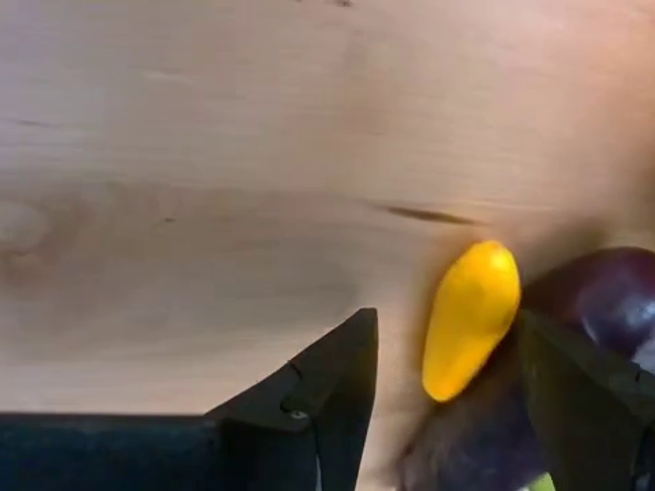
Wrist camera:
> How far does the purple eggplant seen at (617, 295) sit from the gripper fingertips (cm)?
Roughly 4.9 cm.
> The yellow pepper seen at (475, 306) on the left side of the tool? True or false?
False.
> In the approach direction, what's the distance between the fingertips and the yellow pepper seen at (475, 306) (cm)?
Roughly 0.6 cm.
